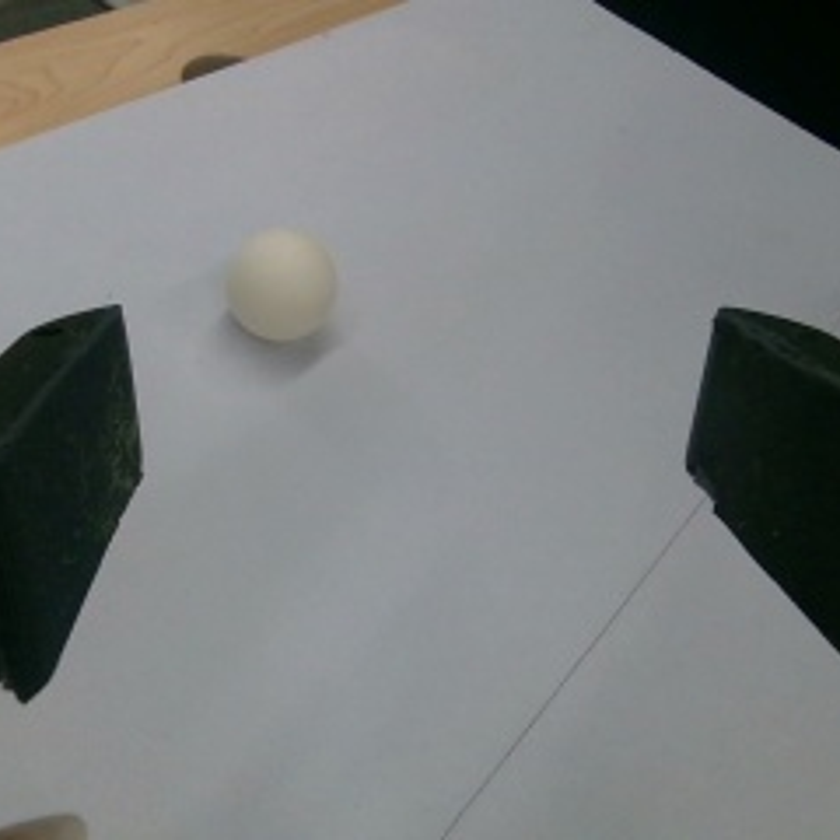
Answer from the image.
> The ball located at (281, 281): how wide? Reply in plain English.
Edge to edge, the ball located at (281, 281) spans 3.9 cm.
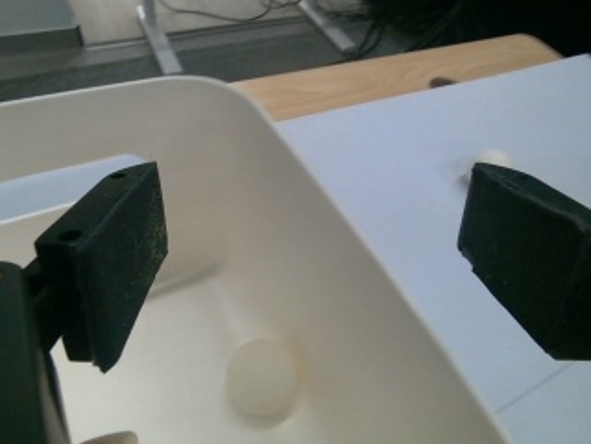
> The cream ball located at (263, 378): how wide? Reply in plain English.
Edge to edge, the cream ball located at (263, 378) spans 4.4 cm.
